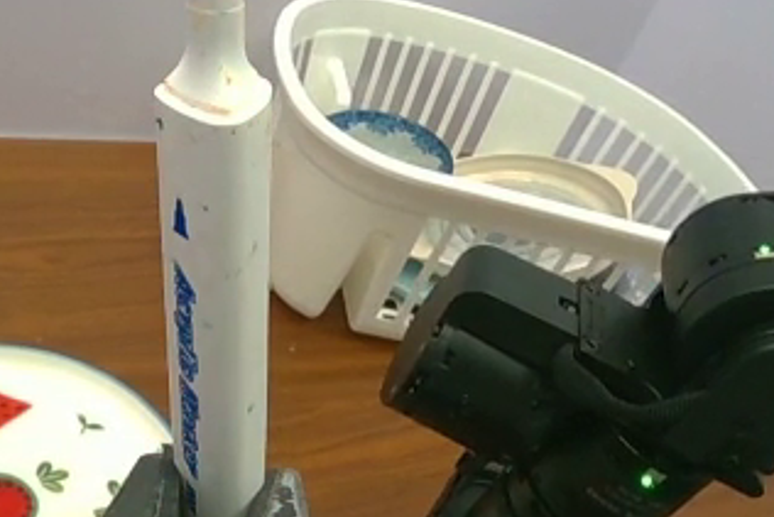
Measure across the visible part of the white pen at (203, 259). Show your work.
Actual size: about 1.2 cm
Edge pixels: (165, 259), (268, 259)
Size in the image = 268 - 165 = 103 px
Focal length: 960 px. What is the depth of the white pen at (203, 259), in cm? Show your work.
Distance from the camera = focal length * actual size / size in the image = 960 * 1.2 / 103 = 11.2 cm
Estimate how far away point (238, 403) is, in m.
0.119
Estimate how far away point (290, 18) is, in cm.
73.2
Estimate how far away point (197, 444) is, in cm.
12.4
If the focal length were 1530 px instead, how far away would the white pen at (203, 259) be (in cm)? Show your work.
Distance from the camera = focal length * actual size / size in the image = 1530 * 1.2 / 103 = 17.8 cm
